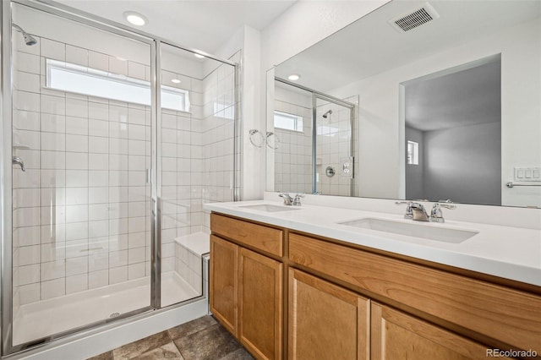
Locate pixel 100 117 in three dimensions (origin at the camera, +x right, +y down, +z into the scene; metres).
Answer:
(-1.47, -0.54, 2.08)

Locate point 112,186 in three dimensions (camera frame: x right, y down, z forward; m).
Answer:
(-1.40, 0.06, 2.14)

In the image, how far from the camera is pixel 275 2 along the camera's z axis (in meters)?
1.91

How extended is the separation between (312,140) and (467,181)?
3.31 feet

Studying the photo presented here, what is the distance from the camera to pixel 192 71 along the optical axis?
2.36 meters

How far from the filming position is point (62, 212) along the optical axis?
1.92 m

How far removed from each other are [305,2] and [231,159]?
141cm

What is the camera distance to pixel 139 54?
2.01m

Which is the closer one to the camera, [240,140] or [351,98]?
[351,98]

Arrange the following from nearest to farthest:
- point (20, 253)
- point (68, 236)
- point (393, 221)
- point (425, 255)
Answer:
1. point (425, 255)
2. point (393, 221)
3. point (20, 253)
4. point (68, 236)

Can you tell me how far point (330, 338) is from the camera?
0.91 metres

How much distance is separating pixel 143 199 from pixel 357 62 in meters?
1.96

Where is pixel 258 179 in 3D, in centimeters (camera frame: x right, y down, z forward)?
(-12, 0, 228)

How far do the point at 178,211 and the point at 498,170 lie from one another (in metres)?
2.23

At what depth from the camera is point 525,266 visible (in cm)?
51

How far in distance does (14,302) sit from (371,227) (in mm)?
2154

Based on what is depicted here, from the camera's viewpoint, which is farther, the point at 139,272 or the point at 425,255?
the point at 139,272

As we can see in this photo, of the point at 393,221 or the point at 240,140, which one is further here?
the point at 240,140

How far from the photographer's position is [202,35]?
2334 mm

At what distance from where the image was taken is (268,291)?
3.93 ft

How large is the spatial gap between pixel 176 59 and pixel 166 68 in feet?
0.46

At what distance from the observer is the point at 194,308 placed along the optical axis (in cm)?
188

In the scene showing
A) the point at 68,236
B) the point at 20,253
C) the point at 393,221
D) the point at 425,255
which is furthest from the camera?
the point at 68,236
